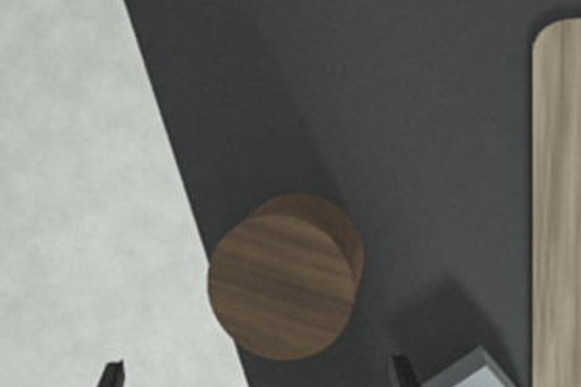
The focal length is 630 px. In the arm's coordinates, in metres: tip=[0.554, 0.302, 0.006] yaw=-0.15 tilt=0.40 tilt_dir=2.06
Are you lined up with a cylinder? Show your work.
Cylinder: pixel (287, 277)
Going straight down, the gripper lands at: (299, 288)
Error right in the image ≈ -0.004 m
Error up in the image ≈ 0.004 m
Image right, in the arm's axes = (cos(yaw), sin(yaw)) = (cos(-0.15), sin(-0.15)) = (0.989, -0.149)
Image up, in the arm's axes = (-sin(yaw), cos(yaw)) = (0.149, 0.989)
Move = error right · image right + error up · image up = -0.004 · (0.989, -0.149) + 0.004 · (0.149, 0.989) = (-0.003, 0.005) m
Goal = tip + move = (0.554, 0.302) + (-0.003, 0.005) = (0.551, 0.307) m
Length of the move = √((-0.003)² + 0.005²) = 0.006 m
Lined up (within 0.02 m)? 0.006 < 0.02, so yes
